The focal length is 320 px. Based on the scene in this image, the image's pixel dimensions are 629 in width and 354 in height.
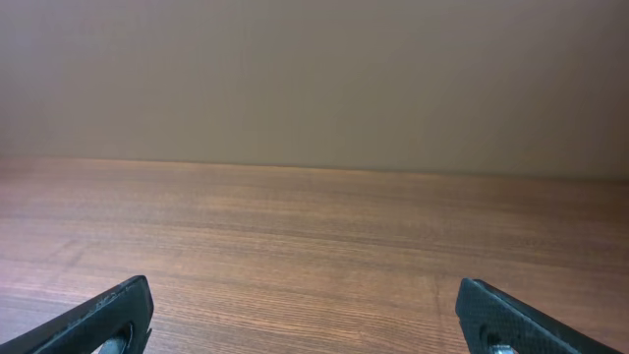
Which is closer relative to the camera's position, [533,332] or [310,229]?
[533,332]

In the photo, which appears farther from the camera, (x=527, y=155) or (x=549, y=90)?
(x=527, y=155)

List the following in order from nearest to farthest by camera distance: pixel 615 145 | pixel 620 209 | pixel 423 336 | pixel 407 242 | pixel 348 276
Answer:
pixel 423 336, pixel 348 276, pixel 407 242, pixel 620 209, pixel 615 145

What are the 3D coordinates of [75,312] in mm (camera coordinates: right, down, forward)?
(-51, 30, 68)

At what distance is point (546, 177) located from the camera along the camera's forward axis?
22.49 inches

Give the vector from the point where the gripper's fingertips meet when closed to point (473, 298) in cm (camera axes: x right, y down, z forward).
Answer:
(4.5, -0.1, -0.7)

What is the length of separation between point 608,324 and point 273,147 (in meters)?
0.528

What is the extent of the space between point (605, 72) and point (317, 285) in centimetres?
53.7

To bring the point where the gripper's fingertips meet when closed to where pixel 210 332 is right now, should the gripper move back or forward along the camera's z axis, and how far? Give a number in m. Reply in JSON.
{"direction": "forward", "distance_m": 0.206}

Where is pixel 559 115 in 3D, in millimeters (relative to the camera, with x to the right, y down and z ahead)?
(409, -99, 520)

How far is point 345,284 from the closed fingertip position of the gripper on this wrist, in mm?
275

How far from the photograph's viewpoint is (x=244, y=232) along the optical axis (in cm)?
44.8

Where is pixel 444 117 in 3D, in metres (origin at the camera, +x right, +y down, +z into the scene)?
(0.231, -0.101, 0.552)

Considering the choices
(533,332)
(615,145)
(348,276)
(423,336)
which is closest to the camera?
(533,332)

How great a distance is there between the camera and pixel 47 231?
46.2 cm

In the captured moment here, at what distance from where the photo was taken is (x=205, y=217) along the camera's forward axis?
1.593ft

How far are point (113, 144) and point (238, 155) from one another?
11.41 inches

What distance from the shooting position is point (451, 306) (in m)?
0.321

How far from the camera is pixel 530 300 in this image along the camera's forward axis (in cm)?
32.6

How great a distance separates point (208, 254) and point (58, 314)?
0.521ft

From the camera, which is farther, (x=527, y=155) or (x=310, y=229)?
(x=527, y=155)

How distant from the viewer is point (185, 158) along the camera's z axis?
68.5cm

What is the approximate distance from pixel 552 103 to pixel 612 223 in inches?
7.86

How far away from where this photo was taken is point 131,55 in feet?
1.957

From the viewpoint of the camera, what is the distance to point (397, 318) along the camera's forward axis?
311 mm

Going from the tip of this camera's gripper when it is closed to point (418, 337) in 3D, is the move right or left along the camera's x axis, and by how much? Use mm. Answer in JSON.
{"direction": "right", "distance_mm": 98}

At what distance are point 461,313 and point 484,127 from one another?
0.536 m
